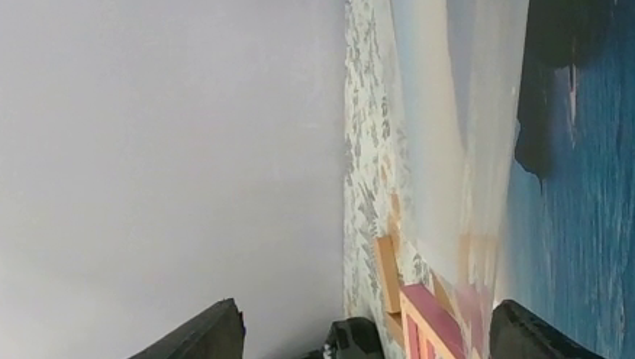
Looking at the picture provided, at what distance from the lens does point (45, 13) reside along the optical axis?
1.878 ft

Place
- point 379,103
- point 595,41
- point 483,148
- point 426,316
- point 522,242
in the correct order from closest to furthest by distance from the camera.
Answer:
point 595,41, point 522,242, point 483,148, point 426,316, point 379,103

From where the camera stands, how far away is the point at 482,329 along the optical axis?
0.396 metres

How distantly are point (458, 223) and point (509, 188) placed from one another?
84mm

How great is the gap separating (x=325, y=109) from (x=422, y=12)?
318 millimetres

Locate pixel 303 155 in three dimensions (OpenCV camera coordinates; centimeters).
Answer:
(-1.4, -2.7, 75.5)

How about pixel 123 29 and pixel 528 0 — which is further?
pixel 123 29

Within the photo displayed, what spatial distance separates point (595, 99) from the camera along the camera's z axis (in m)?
0.237

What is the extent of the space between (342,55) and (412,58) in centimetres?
24.0

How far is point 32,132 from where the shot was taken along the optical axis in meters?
0.645

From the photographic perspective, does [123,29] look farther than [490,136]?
Yes

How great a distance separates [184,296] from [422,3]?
1.967ft

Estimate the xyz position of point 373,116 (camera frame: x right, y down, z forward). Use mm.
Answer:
(54, -58, 593)

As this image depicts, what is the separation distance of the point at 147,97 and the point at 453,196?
0.367 m

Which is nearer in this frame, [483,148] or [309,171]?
[483,148]

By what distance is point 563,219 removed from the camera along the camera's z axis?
273 millimetres

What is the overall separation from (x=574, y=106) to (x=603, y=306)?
0.277ft

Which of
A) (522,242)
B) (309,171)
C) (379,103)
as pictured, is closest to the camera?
(522,242)

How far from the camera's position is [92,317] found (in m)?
0.857

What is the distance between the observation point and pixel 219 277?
0.864 meters

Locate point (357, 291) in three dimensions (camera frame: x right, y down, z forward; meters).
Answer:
(0.056, 0.153, 0.842)

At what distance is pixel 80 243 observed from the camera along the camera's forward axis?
75.9 cm

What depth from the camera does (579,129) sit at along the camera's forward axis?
25.0 centimetres
